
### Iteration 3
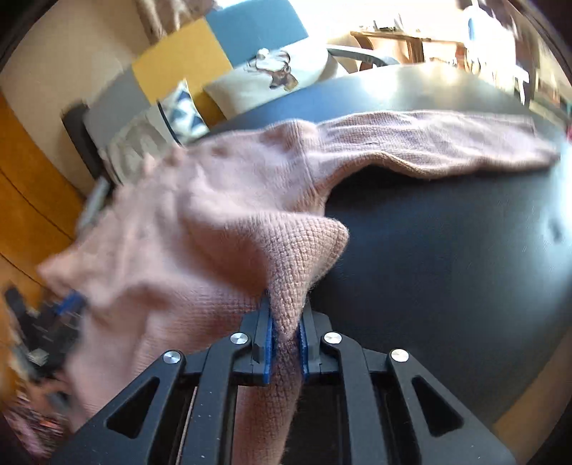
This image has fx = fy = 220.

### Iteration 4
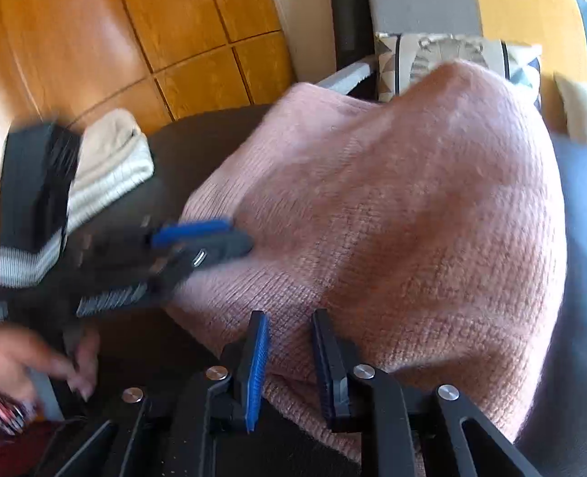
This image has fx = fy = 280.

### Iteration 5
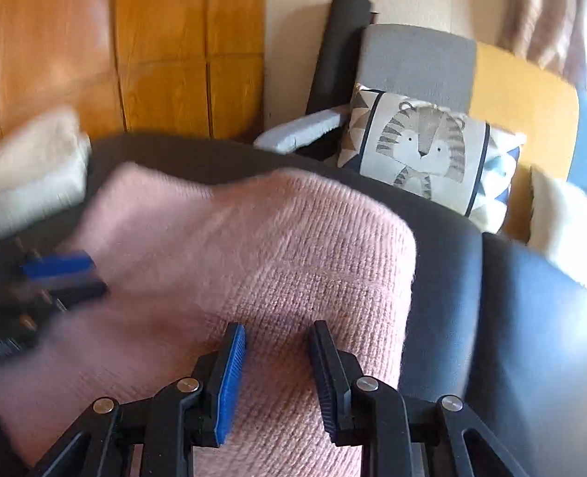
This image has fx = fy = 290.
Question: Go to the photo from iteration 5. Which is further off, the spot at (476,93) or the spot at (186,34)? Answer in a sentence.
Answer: Of the pair the spot at (476,93) and the spot at (186,34), the one farther out is the spot at (186,34).

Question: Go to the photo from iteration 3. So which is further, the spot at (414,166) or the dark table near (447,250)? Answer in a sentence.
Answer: Depth comparison of the spot at (414,166) and the dark table near (447,250): the farther is the spot at (414,166).

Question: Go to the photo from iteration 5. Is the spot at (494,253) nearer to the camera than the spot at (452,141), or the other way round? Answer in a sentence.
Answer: When the spot at (452,141) and the spot at (494,253) are compared by distance to the camera, the closer is the spot at (494,253).

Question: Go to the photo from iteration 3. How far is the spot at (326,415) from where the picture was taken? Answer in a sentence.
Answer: The camera's distance to the spot at (326,415) comes out to 3.9 inches.

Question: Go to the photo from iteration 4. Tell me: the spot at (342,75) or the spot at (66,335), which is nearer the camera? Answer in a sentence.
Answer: Between the spot at (342,75) and the spot at (66,335), the lens is nearest to the spot at (66,335).

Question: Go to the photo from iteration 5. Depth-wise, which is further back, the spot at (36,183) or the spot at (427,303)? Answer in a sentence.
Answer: Of the spot at (36,183) and the spot at (427,303), the more remote from the camera is the spot at (36,183).

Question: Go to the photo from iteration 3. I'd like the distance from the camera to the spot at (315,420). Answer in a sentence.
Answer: The spot at (315,420) lies at roughly 3.9 inches from the camera.

